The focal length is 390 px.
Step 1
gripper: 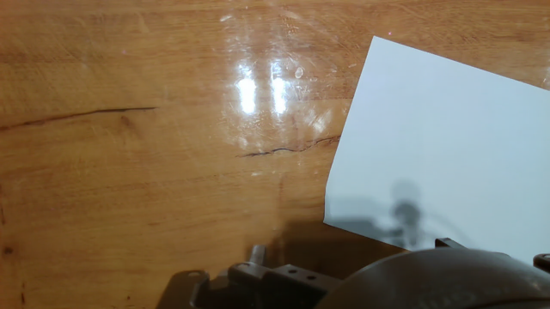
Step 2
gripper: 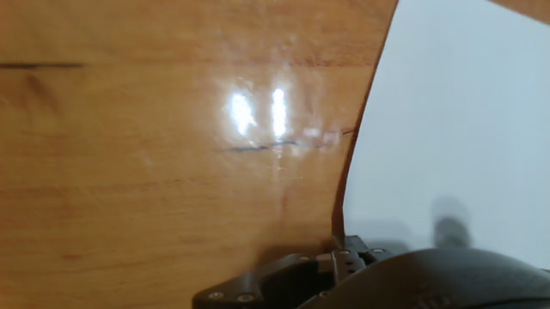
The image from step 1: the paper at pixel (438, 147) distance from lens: 0.425 m
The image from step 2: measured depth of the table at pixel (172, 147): 0.262 m
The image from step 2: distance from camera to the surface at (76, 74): 0.262 m
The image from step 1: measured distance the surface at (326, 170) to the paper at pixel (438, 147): 0.124 m
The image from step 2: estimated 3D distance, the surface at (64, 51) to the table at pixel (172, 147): 0.097 m
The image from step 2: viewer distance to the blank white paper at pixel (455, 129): 0.267 m
